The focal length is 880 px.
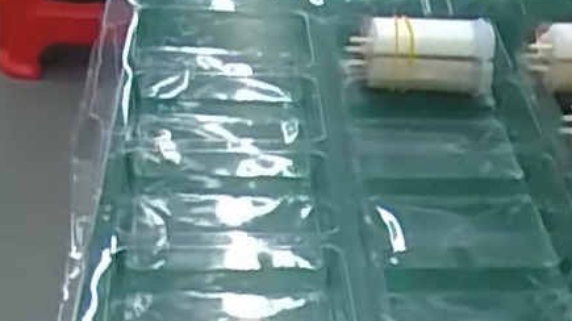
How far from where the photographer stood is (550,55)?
417 mm

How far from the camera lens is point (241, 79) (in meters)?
0.40

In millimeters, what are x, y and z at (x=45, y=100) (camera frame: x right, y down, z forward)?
(-322, -80, 1183)

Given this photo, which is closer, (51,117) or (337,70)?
(337,70)

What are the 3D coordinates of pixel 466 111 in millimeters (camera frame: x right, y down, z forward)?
(84, -23, 409)

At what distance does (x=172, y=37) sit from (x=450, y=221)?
0.511 feet

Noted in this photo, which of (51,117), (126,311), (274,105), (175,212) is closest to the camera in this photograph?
(126,311)

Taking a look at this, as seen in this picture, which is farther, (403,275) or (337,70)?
(337,70)

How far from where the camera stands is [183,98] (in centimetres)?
39.7

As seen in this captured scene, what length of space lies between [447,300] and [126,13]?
0.626 feet

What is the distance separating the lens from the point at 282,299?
0.33 meters

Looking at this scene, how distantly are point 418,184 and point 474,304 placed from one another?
0.202 ft

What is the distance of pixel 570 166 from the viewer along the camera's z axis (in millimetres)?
386

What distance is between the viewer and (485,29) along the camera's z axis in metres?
0.41

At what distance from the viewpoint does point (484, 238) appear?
1.189ft

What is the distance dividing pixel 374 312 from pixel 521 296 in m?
0.06

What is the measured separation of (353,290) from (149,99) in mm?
130

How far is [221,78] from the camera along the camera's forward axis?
39.6 cm

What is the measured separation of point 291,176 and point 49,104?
885mm

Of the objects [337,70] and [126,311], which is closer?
[126,311]

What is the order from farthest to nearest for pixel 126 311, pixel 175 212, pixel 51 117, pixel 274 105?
pixel 51 117 > pixel 274 105 > pixel 175 212 > pixel 126 311

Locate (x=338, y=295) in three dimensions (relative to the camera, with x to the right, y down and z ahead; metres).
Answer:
(0.020, 0.050, 0.332)

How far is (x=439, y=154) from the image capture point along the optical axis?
392 mm
